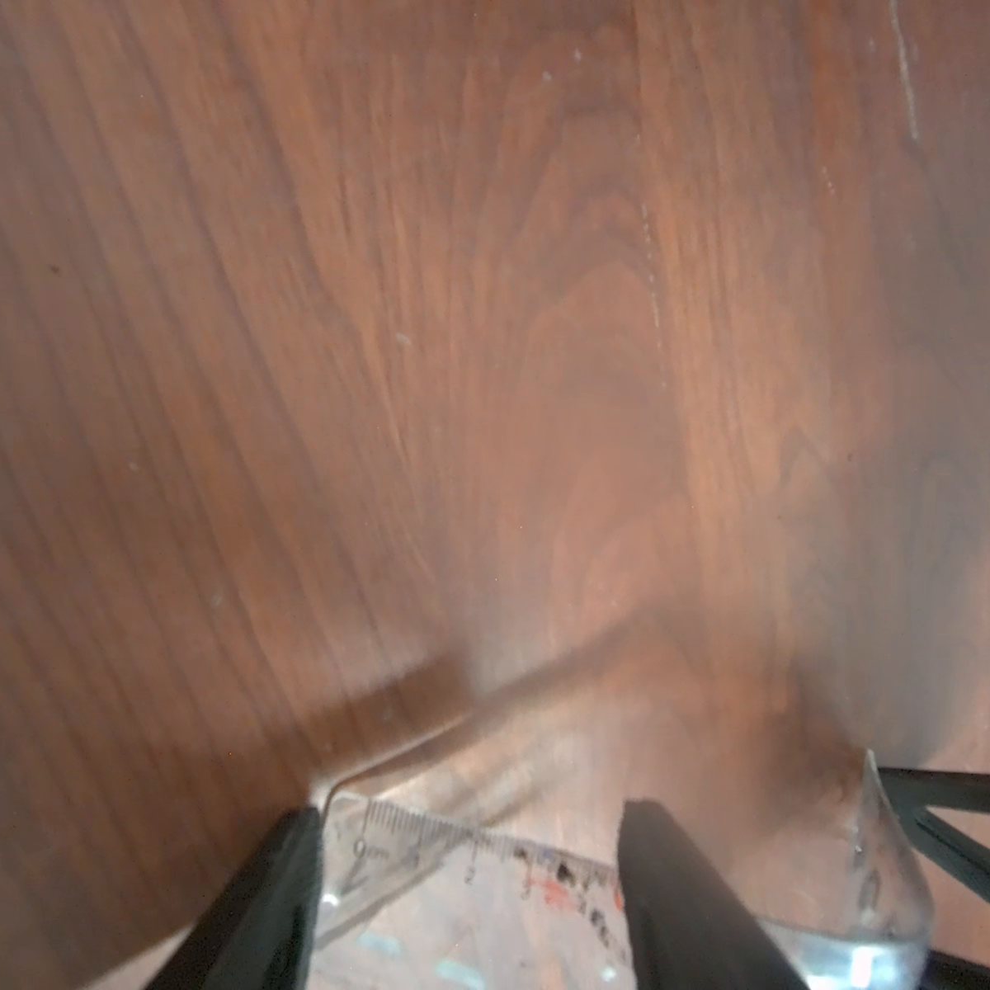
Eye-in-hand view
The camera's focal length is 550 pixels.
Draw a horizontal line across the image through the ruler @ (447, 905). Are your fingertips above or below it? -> above
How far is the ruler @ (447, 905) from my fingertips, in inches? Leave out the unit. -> 1.2
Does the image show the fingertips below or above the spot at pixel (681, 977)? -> above
